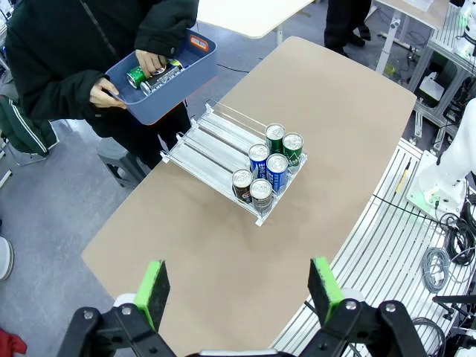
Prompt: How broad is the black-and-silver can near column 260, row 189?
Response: 4.7 cm

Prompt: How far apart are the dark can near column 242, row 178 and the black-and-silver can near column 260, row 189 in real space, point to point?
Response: 5.4 cm

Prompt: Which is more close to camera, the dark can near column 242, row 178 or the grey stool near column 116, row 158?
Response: The dark can

